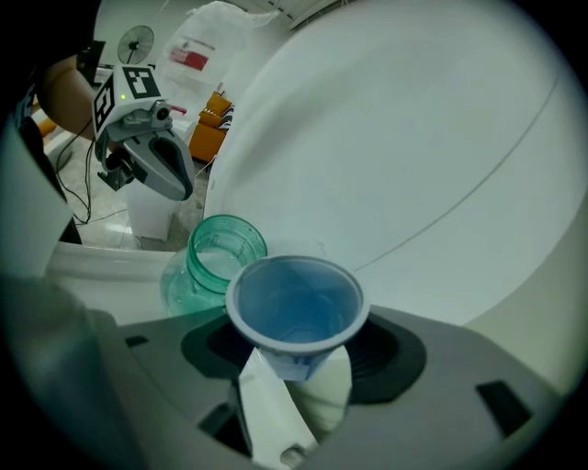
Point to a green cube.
No green cube in view, so I can't say.

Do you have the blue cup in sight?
Yes.

